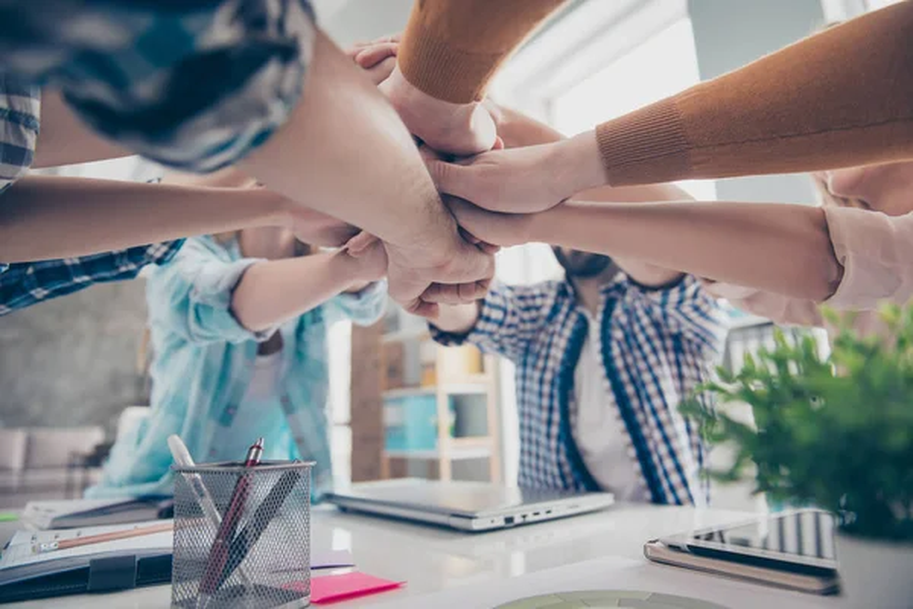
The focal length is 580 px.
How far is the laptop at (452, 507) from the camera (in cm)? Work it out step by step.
Edges: (328, 494), (605, 509)
True size across the view ~ 37.6 cm
Size in the image = sqrt((605 - 328)**2 + (509 - 494)**2) = 277 px
Distance from the camera = focal length * true size / size in the image = 580 * 37.6 / 277 = 78.7 cm
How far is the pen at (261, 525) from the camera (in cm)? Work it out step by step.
Edges: (299, 473), (221, 578)
True size across the view ~ 9.9 cm
Size in the image = sqrt((299 - 221)**2 + (578 - 473)**2) = 131 px
Distance from the camera = focal length * true size / size in the image = 580 * 9.9 / 131 = 43.8 cm
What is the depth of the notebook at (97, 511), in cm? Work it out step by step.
Edges: (22, 517), (172, 509)
True size across the view ~ 20.9 cm
Size in the image = sqrt((172 - 22)**2 + (517 - 509)**2) = 150 px
Distance from the camera = focal length * true size / size in the image = 580 * 20.9 / 150 = 80.8 cm
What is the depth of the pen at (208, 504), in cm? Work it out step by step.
Edges: (261, 438), (201, 592)
True size across the view ~ 12.5 cm
Size in the image = sqrt((261 - 201)**2 + (592 - 438)**2) = 165 px
Distance from the camera = focal length * true size / size in the image = 580 * 12.5 / 165 = 43.9 cm
